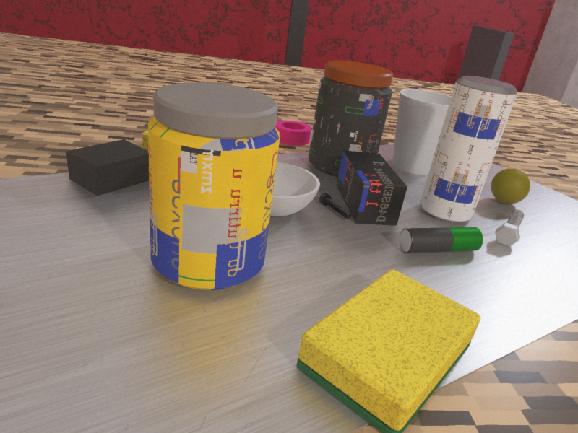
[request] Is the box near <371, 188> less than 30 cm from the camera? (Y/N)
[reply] N
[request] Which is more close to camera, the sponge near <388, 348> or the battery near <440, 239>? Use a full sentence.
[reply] Looking at the sponge near <388, 348> and the battery near <440, 239>, what sits nearer the lens is the sponge.
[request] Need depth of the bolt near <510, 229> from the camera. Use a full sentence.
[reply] The bolt near <510, 229> lies at roughly 40.9 cm from the camera.
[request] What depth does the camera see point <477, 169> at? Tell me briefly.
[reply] Point <477, 169> appears at a camera distance of 41.5 cm.
